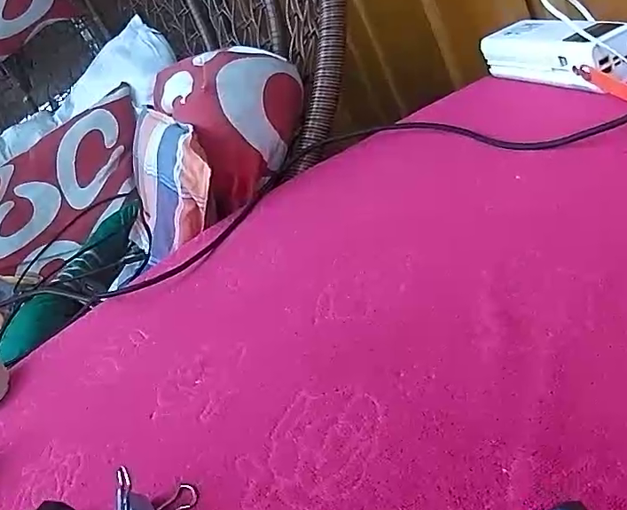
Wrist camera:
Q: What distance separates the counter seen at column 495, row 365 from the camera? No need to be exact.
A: 20 centimeters
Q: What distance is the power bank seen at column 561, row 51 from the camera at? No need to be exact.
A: 38 centimeters
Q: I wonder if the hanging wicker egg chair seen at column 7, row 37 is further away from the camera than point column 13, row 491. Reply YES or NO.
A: YES
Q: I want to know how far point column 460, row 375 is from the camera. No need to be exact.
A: 21 centimeters
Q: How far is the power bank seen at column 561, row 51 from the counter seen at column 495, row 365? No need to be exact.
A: 29 centimeters
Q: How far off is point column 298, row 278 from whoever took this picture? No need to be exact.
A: 33 centimeters
